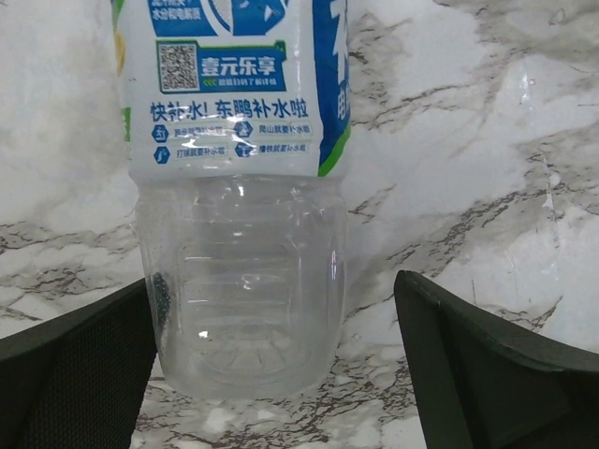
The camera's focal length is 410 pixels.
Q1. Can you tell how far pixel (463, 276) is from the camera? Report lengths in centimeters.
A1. 17.5 cm

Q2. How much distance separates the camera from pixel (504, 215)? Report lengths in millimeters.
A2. 169 mm

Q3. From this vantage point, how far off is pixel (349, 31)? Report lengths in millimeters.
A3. 156 mm

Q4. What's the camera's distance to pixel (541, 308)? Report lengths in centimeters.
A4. 17.7 cm

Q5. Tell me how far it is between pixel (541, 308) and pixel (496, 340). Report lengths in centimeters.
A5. 11.6 cm

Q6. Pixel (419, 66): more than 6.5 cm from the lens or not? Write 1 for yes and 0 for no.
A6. 1

